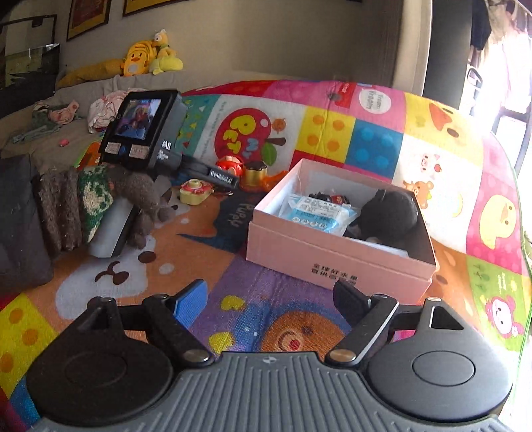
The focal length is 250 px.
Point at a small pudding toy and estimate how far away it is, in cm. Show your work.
Pixel: (195, 191)
Opposite edges: (180, 188), (208, 196)
Size in the image = √((208 - 180)² + (196 - 188)²) = 29 px
Actual size ≈ 4.6 cm
Distance from the camera = focal length × actual size / size in the image = 250 × 4.6 / 29 = 39.7 cm
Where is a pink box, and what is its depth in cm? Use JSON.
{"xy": [303, 252], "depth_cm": 24.6}
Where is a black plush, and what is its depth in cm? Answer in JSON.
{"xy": [388, 215], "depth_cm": 28.3}
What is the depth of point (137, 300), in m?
0.213
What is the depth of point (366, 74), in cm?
101.9
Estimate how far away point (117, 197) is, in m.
0.204
